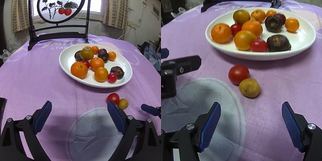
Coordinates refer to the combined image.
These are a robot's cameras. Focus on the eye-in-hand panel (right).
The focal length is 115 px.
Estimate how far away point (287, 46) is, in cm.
19.3
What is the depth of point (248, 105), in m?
0.154
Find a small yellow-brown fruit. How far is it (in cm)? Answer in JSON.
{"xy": [249, 88], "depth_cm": 14.8}
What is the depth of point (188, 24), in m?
0.365
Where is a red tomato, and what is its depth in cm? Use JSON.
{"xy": [238, 74], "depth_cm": 16.4}
